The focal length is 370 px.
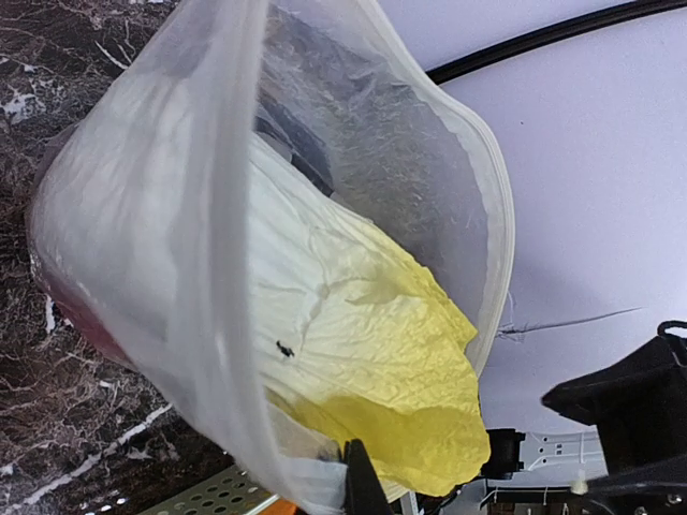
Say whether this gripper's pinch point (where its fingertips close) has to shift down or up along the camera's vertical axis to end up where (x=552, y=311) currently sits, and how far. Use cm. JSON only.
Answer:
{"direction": "down", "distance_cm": 5.5}

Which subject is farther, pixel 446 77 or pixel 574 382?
pixel 446 77

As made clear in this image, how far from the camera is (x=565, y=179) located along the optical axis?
63.7cm

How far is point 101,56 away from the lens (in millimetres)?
236

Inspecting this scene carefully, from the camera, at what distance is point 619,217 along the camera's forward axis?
573 mm

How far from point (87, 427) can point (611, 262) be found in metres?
0.825

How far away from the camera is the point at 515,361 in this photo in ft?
2.348

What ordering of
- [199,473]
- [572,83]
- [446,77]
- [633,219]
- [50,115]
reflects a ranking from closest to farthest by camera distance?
1. [50,115]
2. [199,473]
3. [633,219]
4. [572,83]
5. [446,77]

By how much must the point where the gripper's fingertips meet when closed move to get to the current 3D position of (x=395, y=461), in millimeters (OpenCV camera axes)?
(18, 14, 18)

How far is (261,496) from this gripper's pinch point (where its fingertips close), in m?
0.155

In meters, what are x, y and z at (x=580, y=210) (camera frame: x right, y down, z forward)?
(0.495, -0.097, 0.623)

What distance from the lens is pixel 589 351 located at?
61.7 centimetres

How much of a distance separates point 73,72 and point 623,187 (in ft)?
2.800

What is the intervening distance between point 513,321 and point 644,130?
49.8cm

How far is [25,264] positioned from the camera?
17.8cm

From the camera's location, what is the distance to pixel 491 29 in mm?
614

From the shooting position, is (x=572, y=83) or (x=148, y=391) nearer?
(x=148, y=391)

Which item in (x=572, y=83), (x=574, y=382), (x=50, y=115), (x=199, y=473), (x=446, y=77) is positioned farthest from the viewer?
(x=446, y=77)

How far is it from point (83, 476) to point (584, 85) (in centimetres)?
95.0

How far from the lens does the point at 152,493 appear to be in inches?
2.55

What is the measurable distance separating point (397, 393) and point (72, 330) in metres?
0.208

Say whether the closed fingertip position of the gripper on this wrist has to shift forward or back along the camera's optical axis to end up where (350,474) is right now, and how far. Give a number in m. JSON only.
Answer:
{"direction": "back", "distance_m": 0.020}

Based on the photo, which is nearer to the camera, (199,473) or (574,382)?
(574,382)

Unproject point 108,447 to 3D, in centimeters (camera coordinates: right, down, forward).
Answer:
(-15.3, 12.8, 19.5)

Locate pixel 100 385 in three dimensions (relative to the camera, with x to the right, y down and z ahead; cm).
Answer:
(-15.8, 8.5, 20.4)

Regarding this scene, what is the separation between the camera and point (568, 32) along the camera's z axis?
572 millimetres

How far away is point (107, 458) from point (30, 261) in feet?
0.462
